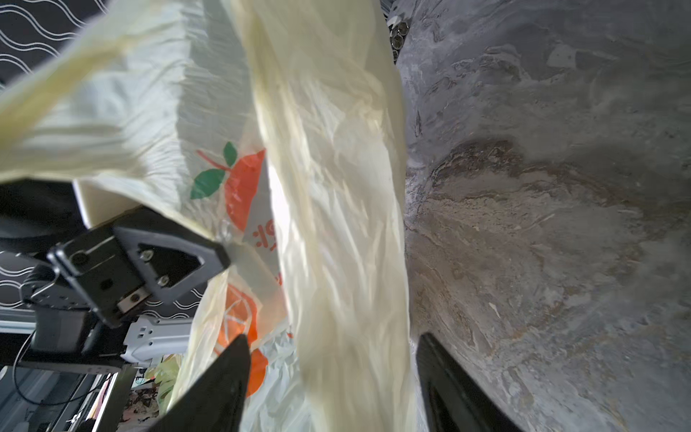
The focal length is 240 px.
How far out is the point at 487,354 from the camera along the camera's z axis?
23.6 cm

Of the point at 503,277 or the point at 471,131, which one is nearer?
the point at 503,277

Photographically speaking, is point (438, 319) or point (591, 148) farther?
point (438, 319)

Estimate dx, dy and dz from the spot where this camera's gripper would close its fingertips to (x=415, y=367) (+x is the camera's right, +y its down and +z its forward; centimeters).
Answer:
(9.7, 12.6, 19.9)

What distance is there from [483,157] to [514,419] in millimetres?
244

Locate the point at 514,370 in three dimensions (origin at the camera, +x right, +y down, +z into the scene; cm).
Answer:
(16.0, 13.3, 21.5)

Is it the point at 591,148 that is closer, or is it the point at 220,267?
the point at 220,267

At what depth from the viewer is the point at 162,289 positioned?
16.9 centimetres

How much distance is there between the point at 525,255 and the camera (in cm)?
22.9

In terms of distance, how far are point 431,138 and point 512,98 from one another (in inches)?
4.48

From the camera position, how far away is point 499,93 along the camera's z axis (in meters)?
0.29

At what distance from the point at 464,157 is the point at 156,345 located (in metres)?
0.57

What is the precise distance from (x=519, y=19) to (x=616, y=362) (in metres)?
0.34

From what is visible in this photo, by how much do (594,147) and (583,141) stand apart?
0.034 ft

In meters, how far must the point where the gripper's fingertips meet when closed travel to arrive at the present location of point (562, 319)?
0.21

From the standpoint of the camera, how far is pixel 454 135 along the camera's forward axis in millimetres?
338

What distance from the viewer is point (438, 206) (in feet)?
1.08

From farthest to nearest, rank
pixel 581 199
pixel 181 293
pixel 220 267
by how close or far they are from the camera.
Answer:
pixel 581 199 > pixel 181 293 > pixel 220 267

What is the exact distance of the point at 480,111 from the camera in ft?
1.02

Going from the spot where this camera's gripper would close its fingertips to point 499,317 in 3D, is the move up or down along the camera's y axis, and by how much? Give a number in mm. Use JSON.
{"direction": "down", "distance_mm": 46}

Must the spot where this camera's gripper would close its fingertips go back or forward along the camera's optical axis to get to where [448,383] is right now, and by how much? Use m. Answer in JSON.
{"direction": "back", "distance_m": 0.025}

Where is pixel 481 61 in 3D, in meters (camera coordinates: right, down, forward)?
(0.201, -0.192, 0.331)

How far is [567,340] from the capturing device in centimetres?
19.0

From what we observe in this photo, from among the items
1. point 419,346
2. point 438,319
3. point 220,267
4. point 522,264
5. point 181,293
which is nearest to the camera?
point 419,346

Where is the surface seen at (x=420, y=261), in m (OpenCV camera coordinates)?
(0.117, 0.063, 0.331)

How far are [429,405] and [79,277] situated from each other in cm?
20.1

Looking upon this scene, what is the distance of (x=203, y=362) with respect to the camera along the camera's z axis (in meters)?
0.18
